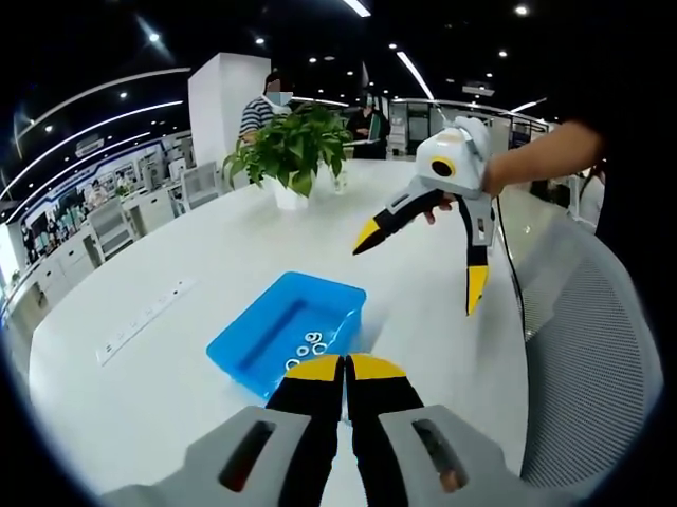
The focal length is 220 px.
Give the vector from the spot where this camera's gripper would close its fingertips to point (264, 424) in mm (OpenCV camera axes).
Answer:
(-26, -8, -67)

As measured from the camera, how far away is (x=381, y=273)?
389mm

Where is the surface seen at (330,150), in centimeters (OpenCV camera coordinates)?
(-3.4, -28.9, 57.3)

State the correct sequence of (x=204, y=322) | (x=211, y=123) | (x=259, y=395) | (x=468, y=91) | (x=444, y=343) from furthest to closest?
(x=468, y=91) > (x=211, y=123) > (x=204, y=322) > (x=444, y=343) > (x=259, y=395)

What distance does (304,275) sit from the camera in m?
0.307

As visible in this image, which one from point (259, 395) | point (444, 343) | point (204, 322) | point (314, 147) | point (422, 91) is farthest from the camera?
point (422, 91)

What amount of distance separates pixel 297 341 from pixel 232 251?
0.323 meters

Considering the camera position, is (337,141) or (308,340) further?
(337,141)

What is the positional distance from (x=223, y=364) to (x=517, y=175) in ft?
1.387

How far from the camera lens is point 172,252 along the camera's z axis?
1.657ft

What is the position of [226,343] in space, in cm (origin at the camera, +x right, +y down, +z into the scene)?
(-13.2, 10.2, 21.6)

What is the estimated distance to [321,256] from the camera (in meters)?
0.449

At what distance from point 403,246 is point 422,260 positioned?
0.062 meters

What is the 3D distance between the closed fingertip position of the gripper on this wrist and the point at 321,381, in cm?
3.8

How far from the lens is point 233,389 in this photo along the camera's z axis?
0.662 ft

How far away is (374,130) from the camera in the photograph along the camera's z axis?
1732 millimetres

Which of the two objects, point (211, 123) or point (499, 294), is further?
point (211, 123)

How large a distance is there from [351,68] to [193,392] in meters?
5.266

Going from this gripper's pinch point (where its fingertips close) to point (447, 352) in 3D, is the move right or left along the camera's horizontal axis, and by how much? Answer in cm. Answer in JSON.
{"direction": "right", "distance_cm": 12.6}

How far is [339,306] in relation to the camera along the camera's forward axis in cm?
29.8

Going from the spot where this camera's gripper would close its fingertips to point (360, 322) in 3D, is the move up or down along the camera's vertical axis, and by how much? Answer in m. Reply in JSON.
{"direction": "down", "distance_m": 0.029}

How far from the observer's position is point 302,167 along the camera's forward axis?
1.894 feet

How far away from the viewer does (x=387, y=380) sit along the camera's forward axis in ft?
0.253

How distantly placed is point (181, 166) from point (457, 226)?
3.556 m

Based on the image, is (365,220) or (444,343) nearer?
(444,343)

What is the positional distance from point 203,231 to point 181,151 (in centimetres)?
500.7

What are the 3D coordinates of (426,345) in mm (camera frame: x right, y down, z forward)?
(105, 114, 249)
